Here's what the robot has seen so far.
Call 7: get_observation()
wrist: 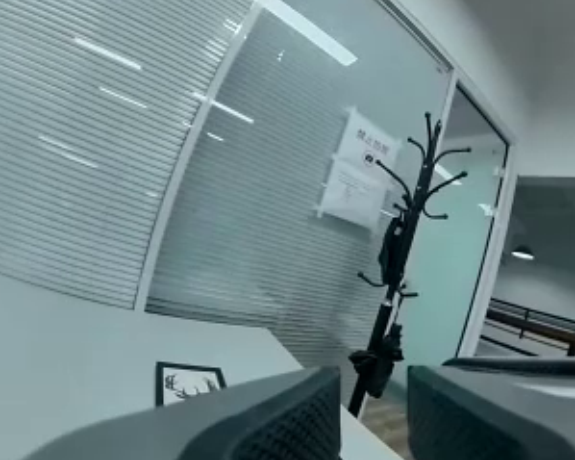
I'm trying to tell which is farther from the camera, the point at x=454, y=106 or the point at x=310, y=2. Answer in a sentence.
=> The more distant is the point at x=454, y=106.
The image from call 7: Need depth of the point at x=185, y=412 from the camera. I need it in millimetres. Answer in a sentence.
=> The depth is 77 mm.
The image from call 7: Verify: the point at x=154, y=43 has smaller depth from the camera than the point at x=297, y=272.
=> yes
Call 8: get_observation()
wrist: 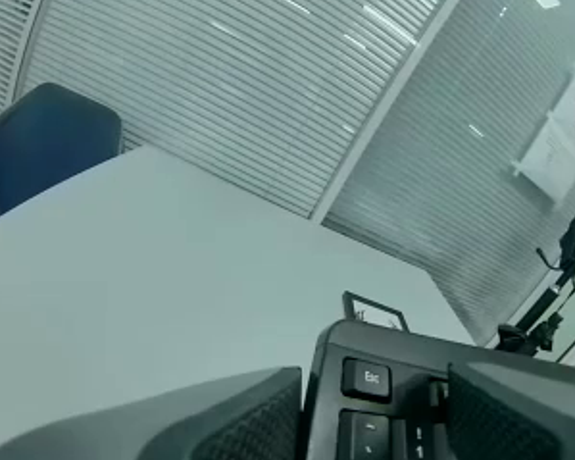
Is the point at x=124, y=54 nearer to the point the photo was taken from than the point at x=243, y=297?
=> no
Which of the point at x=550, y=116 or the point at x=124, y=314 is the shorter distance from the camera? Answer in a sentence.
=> The point at x=124, y=314 is closest.
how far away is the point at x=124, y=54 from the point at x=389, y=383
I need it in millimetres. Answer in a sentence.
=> I get 961 mm.
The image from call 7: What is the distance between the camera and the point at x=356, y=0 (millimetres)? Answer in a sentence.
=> The camera is 1095 mm from the point at x=356, y=0.
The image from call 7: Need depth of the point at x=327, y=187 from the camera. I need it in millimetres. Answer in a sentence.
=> The point at x=327, y=187 sits about 1155 mm away.
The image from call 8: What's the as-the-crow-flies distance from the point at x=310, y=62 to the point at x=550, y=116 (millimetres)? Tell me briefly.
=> roughly 833 mm
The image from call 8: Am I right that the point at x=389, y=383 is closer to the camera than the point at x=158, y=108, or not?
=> yes
